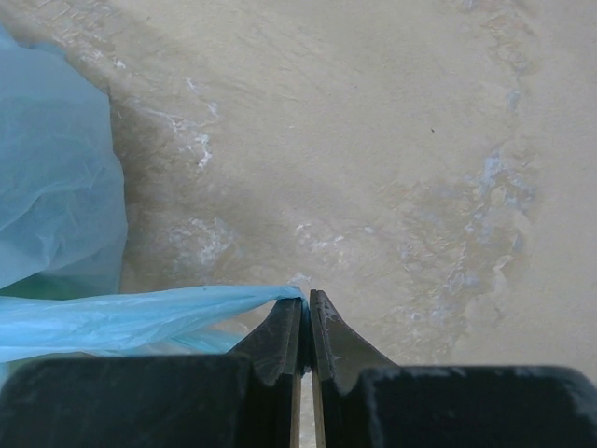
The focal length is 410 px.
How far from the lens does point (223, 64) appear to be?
0.233 metres

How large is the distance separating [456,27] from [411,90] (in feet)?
0.160

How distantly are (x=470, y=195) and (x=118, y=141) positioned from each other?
212 mm

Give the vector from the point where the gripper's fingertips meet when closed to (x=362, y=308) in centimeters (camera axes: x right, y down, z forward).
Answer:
(3.5, 2.4, 10.0)

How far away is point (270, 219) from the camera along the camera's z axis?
0.785 feet

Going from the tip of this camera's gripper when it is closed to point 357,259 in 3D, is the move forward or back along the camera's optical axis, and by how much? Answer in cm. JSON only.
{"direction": "forward", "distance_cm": 9.8}

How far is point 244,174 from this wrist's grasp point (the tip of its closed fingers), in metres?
0.111

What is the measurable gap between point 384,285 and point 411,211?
0.159 feet

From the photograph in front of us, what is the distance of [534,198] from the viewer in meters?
0.257

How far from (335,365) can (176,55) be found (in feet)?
0.685

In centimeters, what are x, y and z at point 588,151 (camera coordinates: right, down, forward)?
(19.2, -4.8, 25.9)

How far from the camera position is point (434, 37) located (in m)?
0.245

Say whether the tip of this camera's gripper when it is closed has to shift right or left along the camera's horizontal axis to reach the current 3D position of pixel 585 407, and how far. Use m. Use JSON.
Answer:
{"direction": "right", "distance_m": 0.018}

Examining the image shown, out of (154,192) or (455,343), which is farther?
(455,343)

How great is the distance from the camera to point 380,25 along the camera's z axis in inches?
9.49

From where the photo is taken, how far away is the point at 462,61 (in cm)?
24.7

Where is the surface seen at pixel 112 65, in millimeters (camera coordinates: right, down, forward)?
(-102, -87, 226)

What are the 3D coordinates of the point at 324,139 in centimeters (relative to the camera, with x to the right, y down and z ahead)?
(1.5, -5.0, 24.0)

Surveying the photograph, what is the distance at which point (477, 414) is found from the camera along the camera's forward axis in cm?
3.0

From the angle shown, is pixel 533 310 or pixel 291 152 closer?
pixel 291 152

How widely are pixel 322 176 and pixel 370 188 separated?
3.0cm

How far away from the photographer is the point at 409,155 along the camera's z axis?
0.808ft

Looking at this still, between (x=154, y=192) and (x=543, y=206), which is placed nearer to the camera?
(x=154, y=192)

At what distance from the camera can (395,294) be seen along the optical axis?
0.249m
